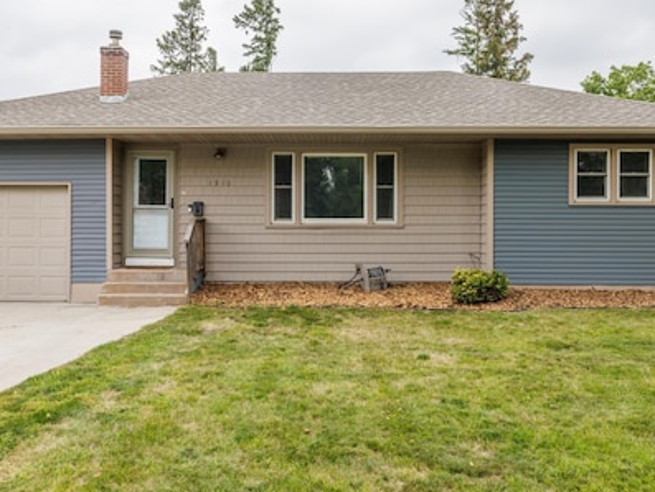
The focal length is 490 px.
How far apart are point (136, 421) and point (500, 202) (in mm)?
6921

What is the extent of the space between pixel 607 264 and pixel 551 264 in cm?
94

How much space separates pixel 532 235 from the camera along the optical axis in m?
8.33

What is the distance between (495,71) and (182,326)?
2419 cm

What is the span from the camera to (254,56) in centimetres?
2620

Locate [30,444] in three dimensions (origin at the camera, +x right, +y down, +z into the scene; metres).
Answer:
(-1.69, 1.13, 2.80)

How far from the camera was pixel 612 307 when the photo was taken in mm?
7255

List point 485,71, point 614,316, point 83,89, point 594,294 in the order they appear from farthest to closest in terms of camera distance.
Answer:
point 485,71, point 83,89, point 594,294, point 614,316

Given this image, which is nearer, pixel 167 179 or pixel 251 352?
pixel 251 352

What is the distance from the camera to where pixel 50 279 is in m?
8.14

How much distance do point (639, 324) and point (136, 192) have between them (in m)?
8.05

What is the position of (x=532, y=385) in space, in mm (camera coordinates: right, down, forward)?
(1608, 1091, 3849)

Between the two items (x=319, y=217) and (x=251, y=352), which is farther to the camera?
(x=319, y=217)

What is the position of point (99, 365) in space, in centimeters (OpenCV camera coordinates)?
(-203, 106, 437)

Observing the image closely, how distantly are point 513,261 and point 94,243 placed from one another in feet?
23.3

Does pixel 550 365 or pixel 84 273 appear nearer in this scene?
pixel 550 365

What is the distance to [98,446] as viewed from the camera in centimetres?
276

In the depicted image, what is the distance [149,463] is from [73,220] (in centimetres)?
669

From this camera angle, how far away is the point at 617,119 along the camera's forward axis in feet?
26.1

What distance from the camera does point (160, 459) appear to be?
261 cm

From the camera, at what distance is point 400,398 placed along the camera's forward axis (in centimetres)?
357

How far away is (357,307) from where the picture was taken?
724 centimetres

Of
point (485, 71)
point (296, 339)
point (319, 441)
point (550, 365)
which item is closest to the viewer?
point (319, 441)
